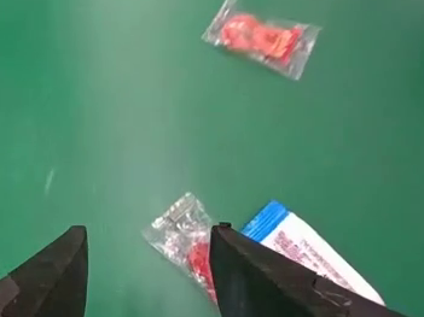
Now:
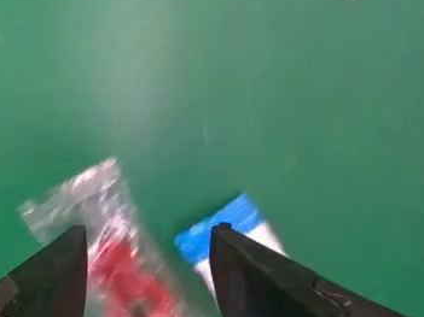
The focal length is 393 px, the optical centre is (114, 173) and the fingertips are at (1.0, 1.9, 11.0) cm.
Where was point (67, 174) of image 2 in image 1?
[164, 206]
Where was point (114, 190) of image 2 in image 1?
[194, 209]
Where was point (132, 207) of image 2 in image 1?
[207, 217]
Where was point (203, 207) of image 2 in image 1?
[252, 210]
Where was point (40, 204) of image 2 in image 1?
[153, 227]
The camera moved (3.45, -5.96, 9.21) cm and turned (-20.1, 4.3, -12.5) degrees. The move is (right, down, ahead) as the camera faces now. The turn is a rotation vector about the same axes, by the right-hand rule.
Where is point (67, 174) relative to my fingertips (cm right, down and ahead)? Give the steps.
Match in image 1: (164, 206)
Lens distortion: small
Without the rotation = (164, 206) rotated by (20.1, -4.3, 12.5) degrees = (142, 74)
Parallax in y = 74 - 174 = -100 px
Pixels from centre = 74 - 173 = -99 px
Depth = (focal length * move down - pixels from centre * move ahead) / parallax = (393 * (-5.96) - (-99) * 9.21) / (-100) = (-2342.28 - (-911.79)) / (-100) = -1430.49 / (-100) = 14.3 cm
Right of the camera = (x - centre x) * depth / focal length = (67 - 114) * 14.3 / 393 = -1.7 cm
Down from the camera = (y - centre y) * depth / focal length = (174 - 173) * 14.3 / 393 = 0.0 cm
Offset = (right, down, depth) - fingertips = (-1.7, 0.0, 14.3) - (1.0, 1.9, 11.0) = (-2.7, -1.9, 3.3) cm
Between the fingers? no
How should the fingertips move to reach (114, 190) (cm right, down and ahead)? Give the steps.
Match in image 1: (194, 209)
Lens distortion: small
Without the rotation = (194, 209) rotated by (20.1, -4.3, 12.5) degrees = (171, 84)
Parallax in y = 84 - 190 = -106 px
Pixels from centre = 84 - 173 = -89 px
Depth = (focal length * move down - pixels from centre * move ahead) / parallax = (393 * (-5.96) - (-89) * 9.21) / (-106) = (-2342.28 - (-819.69)) / (-106) = -1522.59 / (-106) = 14.4 cm
Right of the camera = (x - centre x) * depth / focal length = (114 - 114) * 14.4 / 393 = 0.0 cm
Down from the camera = (y - centre y) * depth / focal length = (190 - 173) * 14.4 / 393 = 0.6 cm
Offset = (right, down, depth) - fingertips = (0.0, 0.6, 14.4) - (1.0, 1.9, 11.0) = (-1.0, -1.3, 3.4) cm
Between the fingers? no
